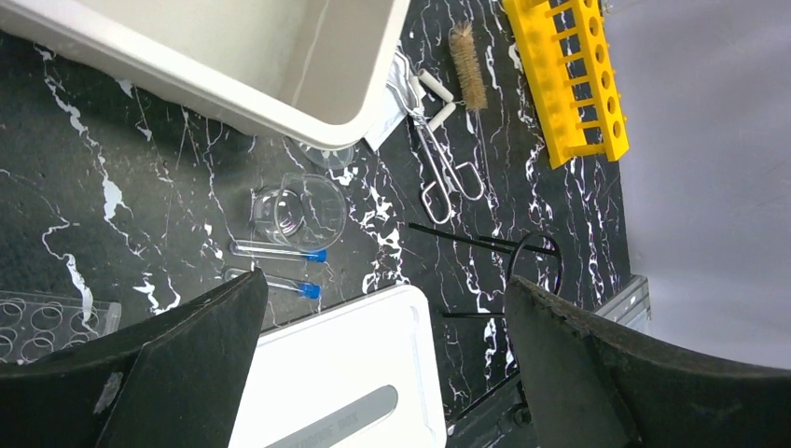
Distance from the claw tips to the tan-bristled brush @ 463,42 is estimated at 376 mm.
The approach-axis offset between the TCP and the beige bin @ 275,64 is 244 mm.
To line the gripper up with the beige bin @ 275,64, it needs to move 94 mm to the left.
